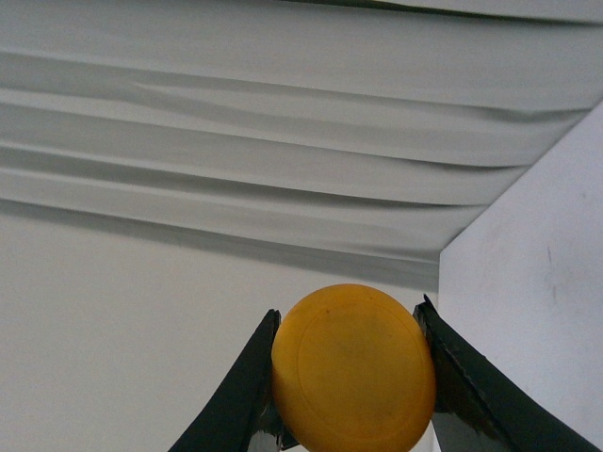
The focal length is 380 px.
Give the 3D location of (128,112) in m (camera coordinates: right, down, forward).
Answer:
(-0.217, -0.148, 0.465)

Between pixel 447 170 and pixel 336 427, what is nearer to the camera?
pixel 336 427

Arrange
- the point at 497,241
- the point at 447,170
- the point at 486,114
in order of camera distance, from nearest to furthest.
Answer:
the point at 486,114 < the point at 447,170 < the point at 497,241

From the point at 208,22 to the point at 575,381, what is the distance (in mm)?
499

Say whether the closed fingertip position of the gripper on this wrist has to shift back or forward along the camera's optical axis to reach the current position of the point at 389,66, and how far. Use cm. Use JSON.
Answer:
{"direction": "forward", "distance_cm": 25.1}

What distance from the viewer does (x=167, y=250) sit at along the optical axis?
33.91 inches

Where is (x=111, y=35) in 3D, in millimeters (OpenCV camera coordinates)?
(-177, -181, 344)

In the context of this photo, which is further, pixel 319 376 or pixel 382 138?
pixel 382 138

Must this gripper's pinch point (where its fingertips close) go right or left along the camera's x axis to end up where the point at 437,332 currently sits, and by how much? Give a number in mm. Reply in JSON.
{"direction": "right", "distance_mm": 23}

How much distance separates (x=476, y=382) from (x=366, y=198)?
1.867 ft

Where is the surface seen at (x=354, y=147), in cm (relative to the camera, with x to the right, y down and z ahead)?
(6.8, -10.8, 48.7)

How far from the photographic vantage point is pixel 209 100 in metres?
0.430

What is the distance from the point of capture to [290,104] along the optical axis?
1.391 ft

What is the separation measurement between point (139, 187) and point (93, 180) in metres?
0.082

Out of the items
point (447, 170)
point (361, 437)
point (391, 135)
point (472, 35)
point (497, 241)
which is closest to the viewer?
point (361, 437)

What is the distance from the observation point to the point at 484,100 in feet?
1.265

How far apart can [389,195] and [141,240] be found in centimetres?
58.1

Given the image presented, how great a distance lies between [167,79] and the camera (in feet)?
1.336

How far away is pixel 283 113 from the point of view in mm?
441

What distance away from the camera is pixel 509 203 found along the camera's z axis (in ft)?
1.854

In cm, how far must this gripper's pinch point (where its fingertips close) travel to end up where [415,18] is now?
30.9

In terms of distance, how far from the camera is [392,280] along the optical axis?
0.847 m

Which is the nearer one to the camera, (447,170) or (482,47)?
(482,47)

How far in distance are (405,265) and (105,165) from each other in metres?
0.636

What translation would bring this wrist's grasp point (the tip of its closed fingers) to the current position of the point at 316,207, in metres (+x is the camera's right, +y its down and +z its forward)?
(0.016, -0.063, 0.569)

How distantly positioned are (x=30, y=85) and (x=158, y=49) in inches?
8.05

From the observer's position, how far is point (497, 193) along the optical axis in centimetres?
58.3
